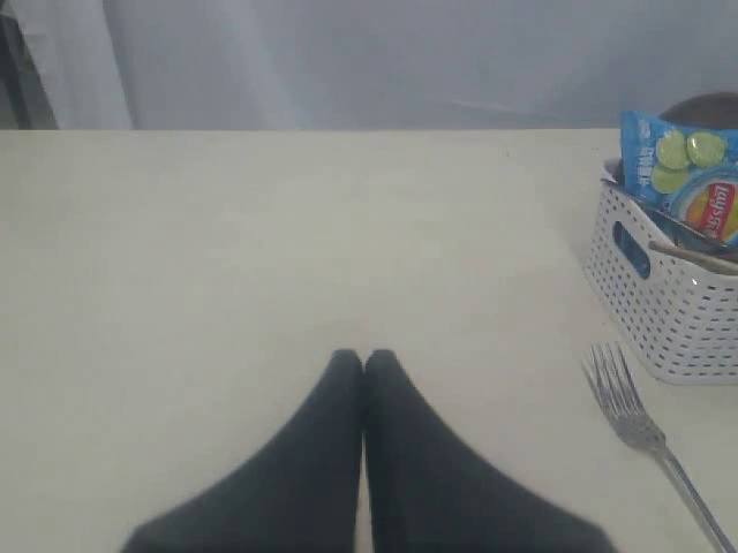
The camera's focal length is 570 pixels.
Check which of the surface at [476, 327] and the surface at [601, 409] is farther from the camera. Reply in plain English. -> The surface at [476, 327] is deeper.
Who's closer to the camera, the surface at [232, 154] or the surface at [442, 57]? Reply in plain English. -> Closer: the surface at [232, 154]
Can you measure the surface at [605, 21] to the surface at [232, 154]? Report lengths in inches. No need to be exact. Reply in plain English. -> Estimated: 20 in.
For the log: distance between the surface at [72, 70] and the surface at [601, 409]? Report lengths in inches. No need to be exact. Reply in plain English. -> 29 in or so.
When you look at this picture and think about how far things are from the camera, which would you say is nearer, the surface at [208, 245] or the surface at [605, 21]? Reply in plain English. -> The surface at [208, 245] is the nearer one.
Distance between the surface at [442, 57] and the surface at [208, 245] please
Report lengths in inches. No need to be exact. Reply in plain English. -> Roughly 18 in in a straight line.
